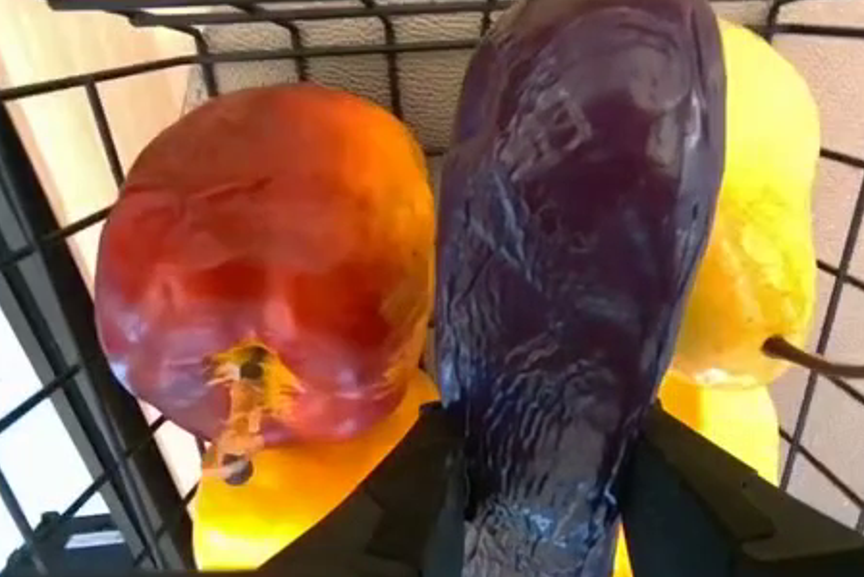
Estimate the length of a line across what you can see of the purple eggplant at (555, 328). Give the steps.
Physical span ≈ 3.2 cm
Endpoints: (437, 322), (674, 334)
Span in the image = √((674 - 437)² + (334 - 322)²) = 237 px
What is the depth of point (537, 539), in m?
0.096
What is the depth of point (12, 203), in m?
0.183
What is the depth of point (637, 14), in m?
0.070
